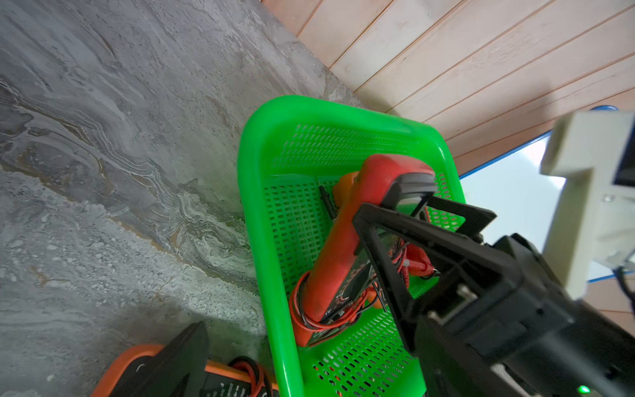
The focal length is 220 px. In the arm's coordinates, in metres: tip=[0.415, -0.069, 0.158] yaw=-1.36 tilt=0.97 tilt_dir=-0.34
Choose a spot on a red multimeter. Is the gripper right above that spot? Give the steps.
Red multimeter: pixel (344, 241)
Going straight down, the gripper lands at: (261, 314)
Offset right in the image ≈ 0.054 m
Offset up in the image ≈ 0.044 m
Image right, in the arm's axes = (cos(yaw), sin(yaw)) = (cos(-1.36), sin(-1.36)) = (0.209, -0.978)
Image up, in the arm's axes = (-sin(yaw), cos(yaw)) = (0.978, 0.209)
Move = offset right * image right + offset up * image up = 0.054 * (0.209, -0.978) + 0.044 * (0.978, 0.209) = (0.054, -0.044) m
New position = tip + move = (0.415, -0.069) + (0.054, -0.044) = (0.469, -0.113) m
Length of the move = sqrt(0.054^2 + (-0.044)^2) = 0.070 m
Lined up (within 0.02 m)? 0.070 >= 0.02, so no
